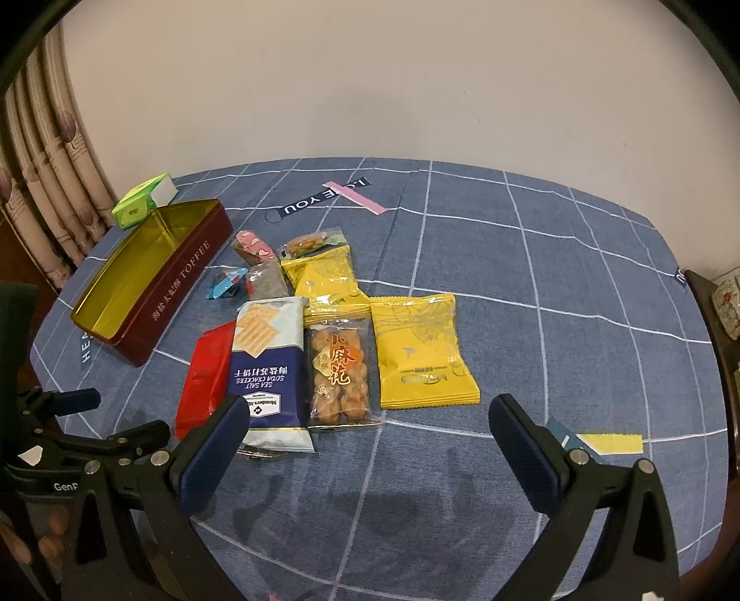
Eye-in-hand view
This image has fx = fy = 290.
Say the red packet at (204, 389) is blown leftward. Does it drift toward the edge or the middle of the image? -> the edge
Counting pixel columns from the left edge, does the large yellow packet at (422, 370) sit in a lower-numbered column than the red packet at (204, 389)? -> no
